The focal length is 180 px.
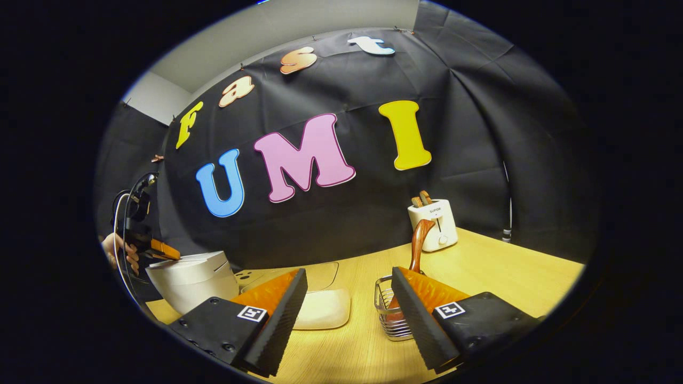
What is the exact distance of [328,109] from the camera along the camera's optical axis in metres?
0.594

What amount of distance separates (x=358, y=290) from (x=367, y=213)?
13.45 inches

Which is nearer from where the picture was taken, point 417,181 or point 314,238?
point 417,181

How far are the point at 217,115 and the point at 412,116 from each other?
905mm

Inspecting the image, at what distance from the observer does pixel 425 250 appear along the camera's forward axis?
1.597 feet

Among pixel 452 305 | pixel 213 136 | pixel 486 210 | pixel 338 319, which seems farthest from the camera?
pixel 213 136

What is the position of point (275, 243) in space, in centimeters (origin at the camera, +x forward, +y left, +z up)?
(70.5, 30.1, -22.8)

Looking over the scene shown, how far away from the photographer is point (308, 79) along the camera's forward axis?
0.582 metres

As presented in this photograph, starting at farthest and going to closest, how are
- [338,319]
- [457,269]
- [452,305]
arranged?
[457,269]
[338,319]
[452,305]

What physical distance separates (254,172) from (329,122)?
14.67 inches

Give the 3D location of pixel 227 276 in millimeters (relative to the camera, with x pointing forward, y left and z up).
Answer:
(371, 336, -259)

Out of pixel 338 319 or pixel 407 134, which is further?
pixel 407 134

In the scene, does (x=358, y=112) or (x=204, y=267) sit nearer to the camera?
(x=204, y=267)

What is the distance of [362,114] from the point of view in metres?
0.587

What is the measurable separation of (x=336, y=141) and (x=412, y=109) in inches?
13.35

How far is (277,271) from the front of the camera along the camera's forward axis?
0.713 metres

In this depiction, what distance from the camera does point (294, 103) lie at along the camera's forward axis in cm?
59.4

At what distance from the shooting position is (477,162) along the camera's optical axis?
525 millimetres

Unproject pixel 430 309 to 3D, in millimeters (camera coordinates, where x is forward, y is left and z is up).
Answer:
(69, -50, -71)

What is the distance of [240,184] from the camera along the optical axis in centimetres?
63.6

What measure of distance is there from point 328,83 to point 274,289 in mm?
785

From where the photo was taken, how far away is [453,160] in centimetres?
56.5

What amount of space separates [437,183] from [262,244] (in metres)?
0.807
